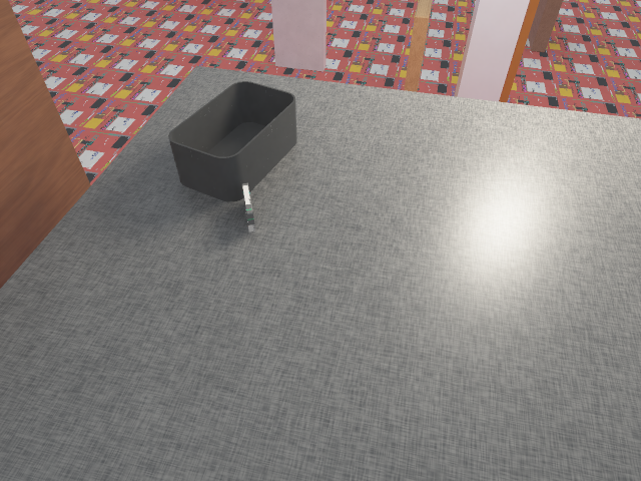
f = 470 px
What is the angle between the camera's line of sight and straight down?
44 degrees.
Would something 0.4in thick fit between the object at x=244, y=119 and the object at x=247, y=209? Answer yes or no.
No.
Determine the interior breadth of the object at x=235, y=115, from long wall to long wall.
3.7in.
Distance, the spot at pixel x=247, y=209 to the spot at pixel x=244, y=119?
8.7in.
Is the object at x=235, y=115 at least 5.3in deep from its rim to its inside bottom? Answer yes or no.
No.
